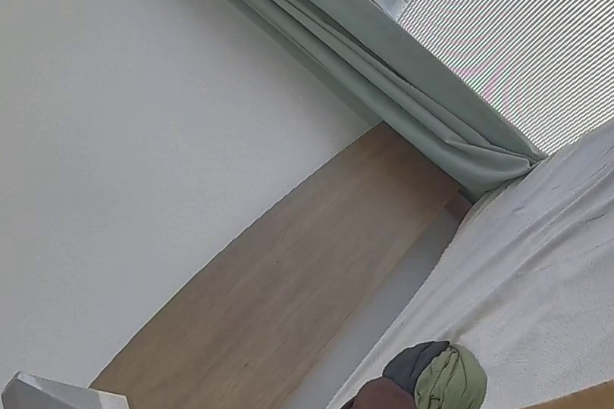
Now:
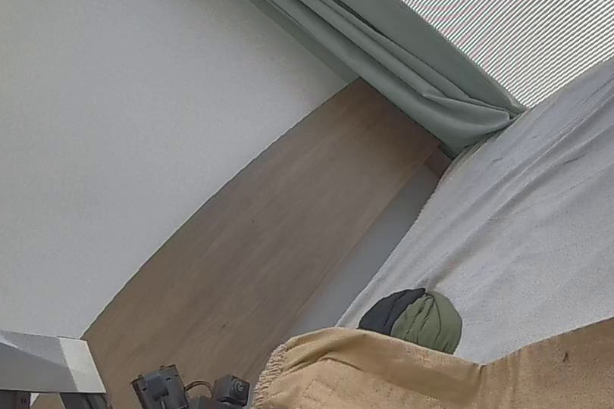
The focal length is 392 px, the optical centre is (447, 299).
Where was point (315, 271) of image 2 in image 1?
[337, 313]
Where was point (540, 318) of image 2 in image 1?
[566, 383]
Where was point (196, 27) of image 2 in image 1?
[225, 67]
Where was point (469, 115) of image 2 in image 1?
[490, 162]
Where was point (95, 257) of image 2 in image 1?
[121, 291]
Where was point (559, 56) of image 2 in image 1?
[579, 105]
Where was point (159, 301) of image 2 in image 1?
[183, 338]
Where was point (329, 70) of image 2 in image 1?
[353, 113]
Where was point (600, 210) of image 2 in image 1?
out of view
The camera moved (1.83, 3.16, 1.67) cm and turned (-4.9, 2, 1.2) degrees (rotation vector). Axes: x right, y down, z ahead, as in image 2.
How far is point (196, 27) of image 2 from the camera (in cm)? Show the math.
Same point in image 1: (225, 67)
Lens distortion: too large to triangulate
Depth ~ 101.2 cm
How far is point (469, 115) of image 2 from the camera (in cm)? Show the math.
Same point in image 1: (490, 162)
Lens distortion: too large to triangulate
Depth ~ 121.1 cm
